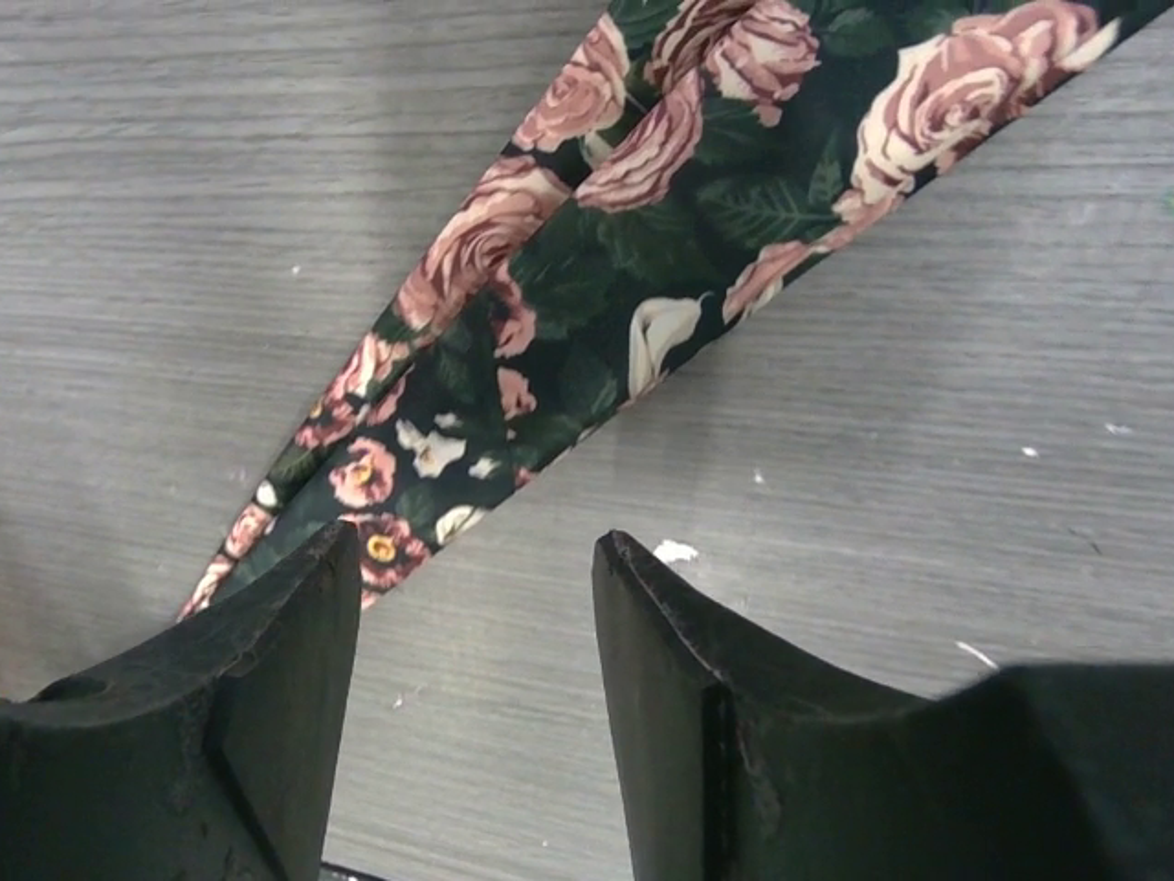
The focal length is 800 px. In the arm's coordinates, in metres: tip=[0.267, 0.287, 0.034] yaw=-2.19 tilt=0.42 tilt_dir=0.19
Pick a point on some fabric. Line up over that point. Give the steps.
Fabric: pixel (742, 123)
Where the gripper would land: (497, 504)
Offset right in the picture ≈ 0.035 m
Offset up in the picture ≈ 0.074 m
Picture right, in the arm's axes = (cos(yaw), sin(yaw)) = (cos(-2.19), sin(-2.19)) = (-0.580, -0.814)
Picture up, in the arm's axes = (-sin(yaw), cos(yaw)) = (0.814, -0.580)
Move = offset right × picture right + offset up × picture up = 0.035 × (-0.580, -0.814) + 0.074 × (0.814, -0.580) = (0.040, -0.071) m
Target = tip + move = (0.267, 0.287) + (0.040, -0.071) = (0.307, 0.216) m
Length of the move = √(0.040² + (-0.071)²) = 0.081 m
Lined up already (within 0.02 m)? 0.081 ≥ 0.02, so no
